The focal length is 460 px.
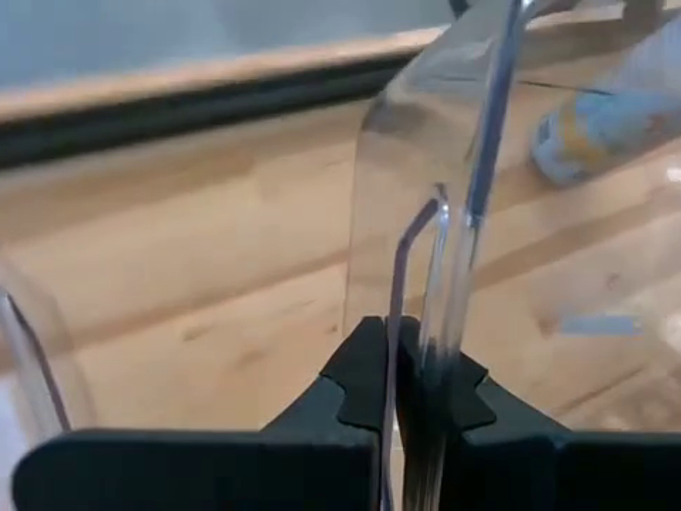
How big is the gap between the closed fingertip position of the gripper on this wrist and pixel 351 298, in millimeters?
153

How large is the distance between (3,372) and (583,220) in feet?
1.187

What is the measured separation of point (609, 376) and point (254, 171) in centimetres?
26.9

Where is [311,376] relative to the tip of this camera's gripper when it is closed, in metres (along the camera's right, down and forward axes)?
(-0.028, 0.046, 0.140)

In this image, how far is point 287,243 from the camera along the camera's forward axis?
0.263 metres

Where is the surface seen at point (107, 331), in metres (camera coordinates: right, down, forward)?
(-0.114, 0.037, 0.227)

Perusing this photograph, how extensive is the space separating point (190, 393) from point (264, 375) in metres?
0.037

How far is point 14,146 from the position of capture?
22.5 cm

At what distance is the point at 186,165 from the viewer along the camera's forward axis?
257 mm

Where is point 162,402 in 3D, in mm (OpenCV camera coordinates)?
(-87, 72, 226)

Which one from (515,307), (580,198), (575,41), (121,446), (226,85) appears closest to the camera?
(121,446)

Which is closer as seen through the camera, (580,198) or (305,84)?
(305,84)

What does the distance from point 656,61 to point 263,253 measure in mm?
229

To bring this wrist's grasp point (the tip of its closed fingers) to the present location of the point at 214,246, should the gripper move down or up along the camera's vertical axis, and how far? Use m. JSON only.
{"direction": "up", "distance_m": 0.025}

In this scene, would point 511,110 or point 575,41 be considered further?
point 575,41

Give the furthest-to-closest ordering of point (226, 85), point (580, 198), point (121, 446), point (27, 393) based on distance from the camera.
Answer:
point (580, 198) > point (226, 85) > point (27, 393) > point (121, 446)

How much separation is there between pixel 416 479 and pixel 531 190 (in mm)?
284

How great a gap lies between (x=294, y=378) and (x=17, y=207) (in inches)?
6.38

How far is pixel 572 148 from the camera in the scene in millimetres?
289

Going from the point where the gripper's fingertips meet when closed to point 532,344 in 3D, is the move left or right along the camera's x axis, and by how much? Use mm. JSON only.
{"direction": "right", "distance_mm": 112}

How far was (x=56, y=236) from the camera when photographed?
0.230 meters

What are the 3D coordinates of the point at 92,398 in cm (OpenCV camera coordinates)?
(-11.7, 6.7, 21.8)

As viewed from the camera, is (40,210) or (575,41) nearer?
(40,210)

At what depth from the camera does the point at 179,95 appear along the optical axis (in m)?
0.253

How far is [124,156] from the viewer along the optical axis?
0.816ft

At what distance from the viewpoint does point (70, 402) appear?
8.47 inches

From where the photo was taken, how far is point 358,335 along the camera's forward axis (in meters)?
0.092
